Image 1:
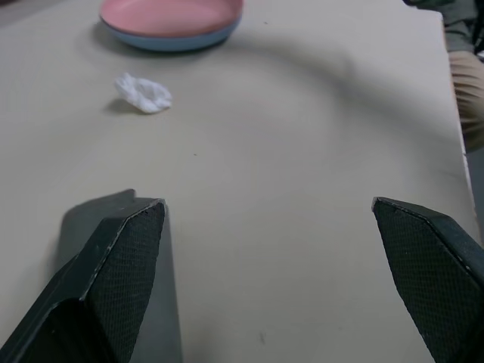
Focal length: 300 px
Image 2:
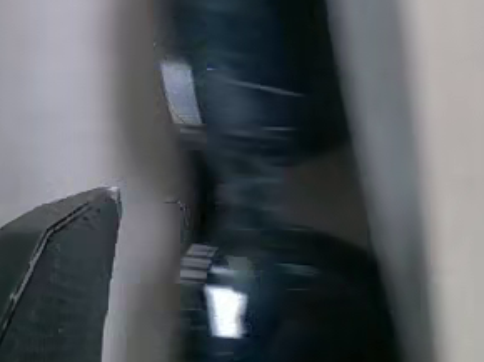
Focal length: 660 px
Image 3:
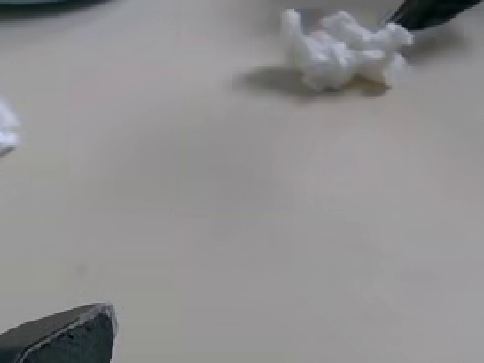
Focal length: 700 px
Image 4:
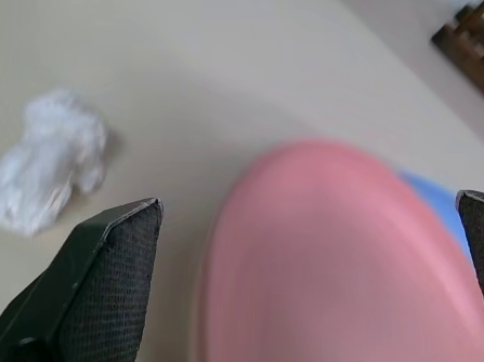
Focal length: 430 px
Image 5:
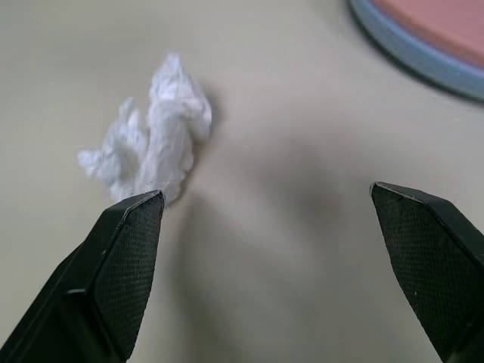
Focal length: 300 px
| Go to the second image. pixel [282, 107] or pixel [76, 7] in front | pixel [282, 107] |
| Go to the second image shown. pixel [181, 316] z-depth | 108 mm |
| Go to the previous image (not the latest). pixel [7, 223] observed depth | 157 mm |
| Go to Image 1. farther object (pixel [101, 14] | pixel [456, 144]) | pixel [101, 14] |
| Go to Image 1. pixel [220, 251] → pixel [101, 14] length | 373 mm |
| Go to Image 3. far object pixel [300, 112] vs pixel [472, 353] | pixel [300, 112] |
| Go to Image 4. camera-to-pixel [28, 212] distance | 158 mm |
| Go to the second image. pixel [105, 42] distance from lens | 162 mm |
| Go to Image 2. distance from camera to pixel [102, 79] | 162 mm |
